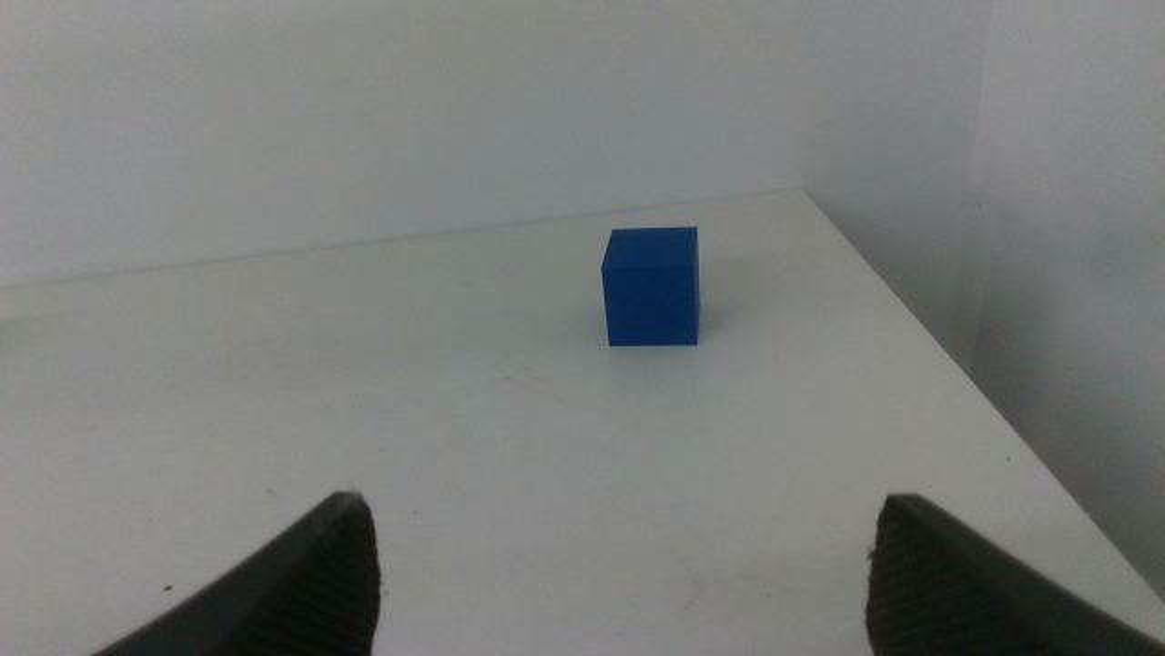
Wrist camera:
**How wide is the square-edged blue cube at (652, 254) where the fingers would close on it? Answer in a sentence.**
From the image, the width of the square-edged blue cube at (652, 254) is estimated at 4.9 centimetres.

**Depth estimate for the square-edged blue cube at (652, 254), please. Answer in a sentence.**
The camera sees the square-edged blue cube at (652, 254) at a depth of 43.7 centimetres.

